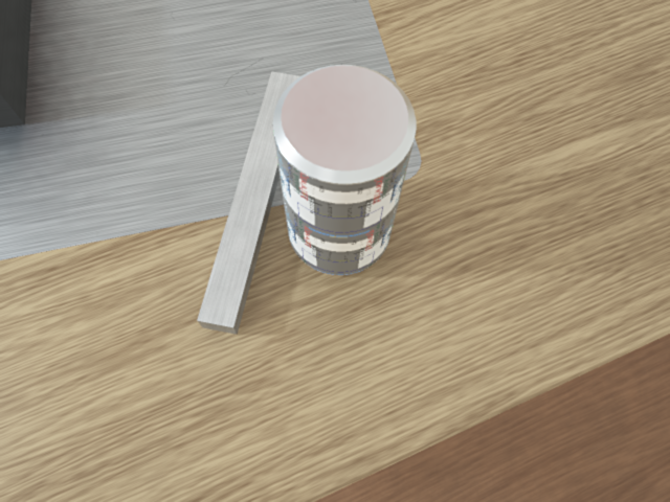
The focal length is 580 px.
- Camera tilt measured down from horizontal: 67°
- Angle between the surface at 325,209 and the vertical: 0°
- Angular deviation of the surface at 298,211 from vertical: 0°
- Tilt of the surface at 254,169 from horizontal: 0°
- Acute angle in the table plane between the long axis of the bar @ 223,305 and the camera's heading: 9°
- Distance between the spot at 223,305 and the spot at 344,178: 12.7cm
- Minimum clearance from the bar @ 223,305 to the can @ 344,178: 1.4cm
